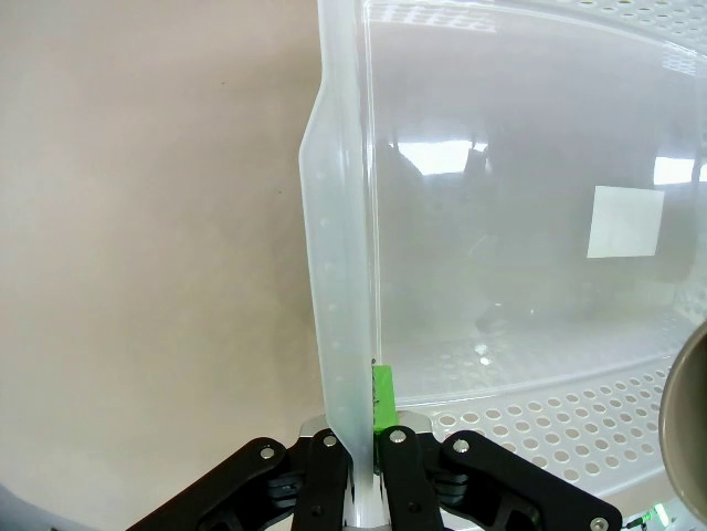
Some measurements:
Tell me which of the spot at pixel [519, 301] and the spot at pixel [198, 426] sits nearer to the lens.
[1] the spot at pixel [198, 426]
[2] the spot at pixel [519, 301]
[2] the spot at pixel [519, 301]
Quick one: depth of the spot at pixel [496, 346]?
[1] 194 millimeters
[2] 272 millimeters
[1] 194 millimeters
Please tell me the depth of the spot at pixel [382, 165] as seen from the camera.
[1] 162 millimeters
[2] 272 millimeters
[1] 162 millimeters
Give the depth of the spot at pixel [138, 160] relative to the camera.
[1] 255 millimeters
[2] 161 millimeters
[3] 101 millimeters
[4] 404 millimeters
[2] 161 millimeters
